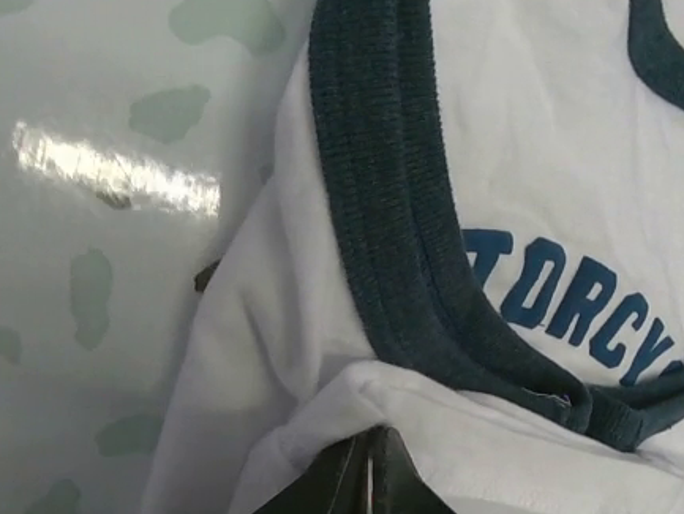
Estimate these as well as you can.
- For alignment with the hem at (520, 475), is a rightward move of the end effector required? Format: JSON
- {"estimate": true}
